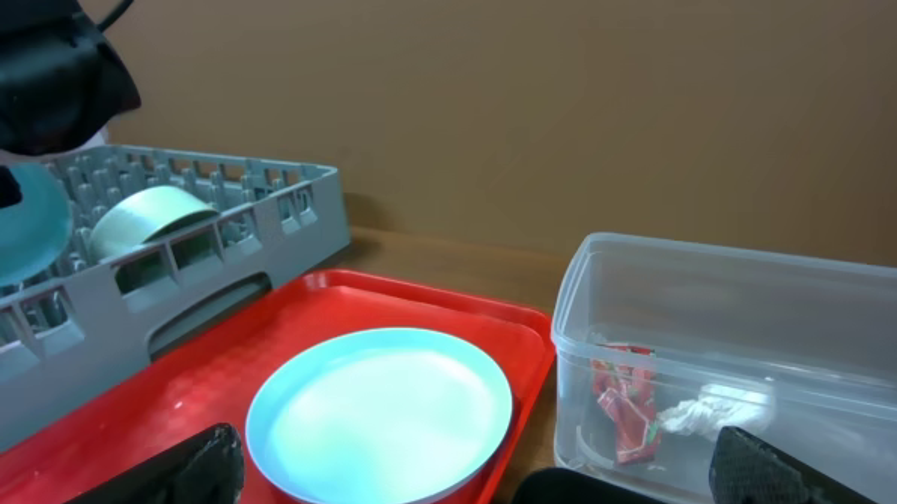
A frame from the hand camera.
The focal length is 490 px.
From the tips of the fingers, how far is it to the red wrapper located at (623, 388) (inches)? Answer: It's 7.9 in.
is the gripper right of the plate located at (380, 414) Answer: Yep
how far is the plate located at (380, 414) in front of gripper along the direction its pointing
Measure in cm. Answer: 21.2 cm from the fingertips.
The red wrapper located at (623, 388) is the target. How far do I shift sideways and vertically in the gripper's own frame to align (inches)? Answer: Move 3.2 in to the right and 4.1 in down.
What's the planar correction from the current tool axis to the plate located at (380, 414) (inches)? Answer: The in-plane displacement from the gripper axis to the plate located at (380, 414) amounts to 2.9 in to the left and 6.9 in down.
